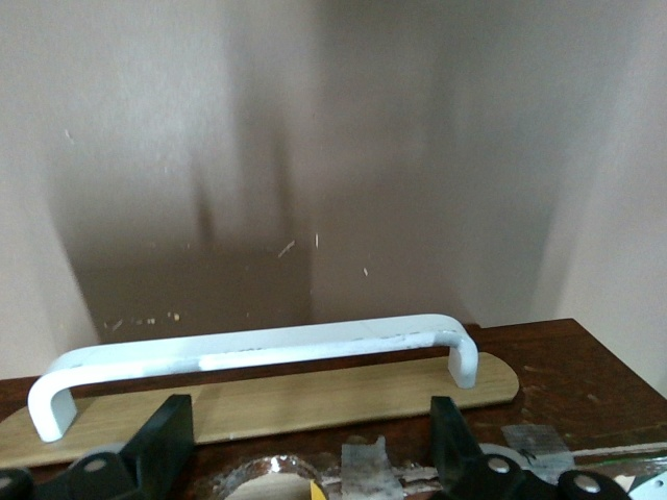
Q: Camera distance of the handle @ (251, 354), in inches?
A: Somewhere near 6.4 in.
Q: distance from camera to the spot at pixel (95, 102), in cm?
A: 23.6 cm from the camera.
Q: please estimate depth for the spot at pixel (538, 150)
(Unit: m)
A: The camera is 0.289 m from the spot at pixel (538, 150).
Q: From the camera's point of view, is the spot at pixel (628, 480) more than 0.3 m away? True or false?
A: False
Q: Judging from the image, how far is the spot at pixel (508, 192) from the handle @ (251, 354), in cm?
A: My estimate is 23.0 cm.
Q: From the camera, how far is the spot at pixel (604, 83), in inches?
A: Roughly 10.8 in.
